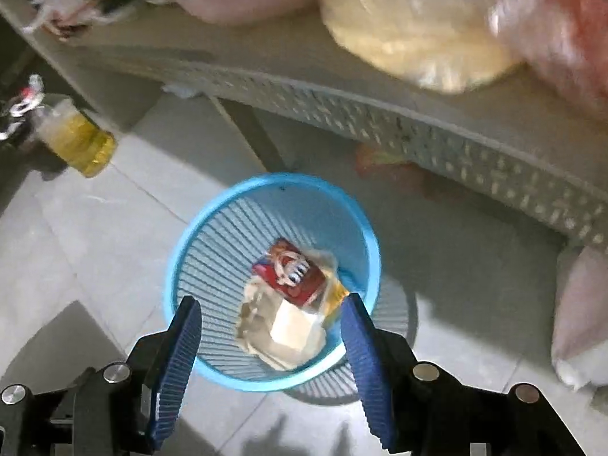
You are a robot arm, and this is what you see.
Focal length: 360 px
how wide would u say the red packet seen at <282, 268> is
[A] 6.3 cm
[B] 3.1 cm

A

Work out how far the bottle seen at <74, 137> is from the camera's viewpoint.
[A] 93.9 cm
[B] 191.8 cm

A

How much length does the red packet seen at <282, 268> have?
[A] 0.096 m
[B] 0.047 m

A

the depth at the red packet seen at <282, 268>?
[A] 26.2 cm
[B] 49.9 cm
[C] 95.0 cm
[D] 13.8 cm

B

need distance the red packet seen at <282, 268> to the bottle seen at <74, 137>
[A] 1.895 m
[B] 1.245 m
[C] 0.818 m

C

